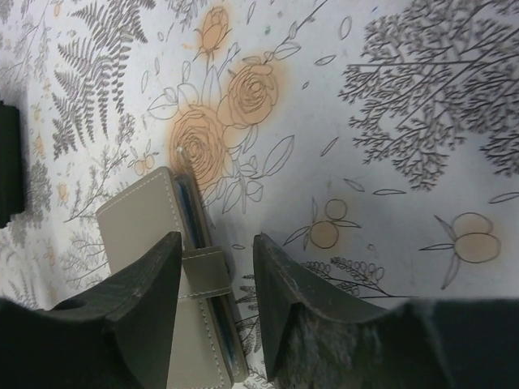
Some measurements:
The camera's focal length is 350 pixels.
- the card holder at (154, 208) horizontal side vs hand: left
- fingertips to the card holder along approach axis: 2.6 cm
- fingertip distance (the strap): 2.1 cm
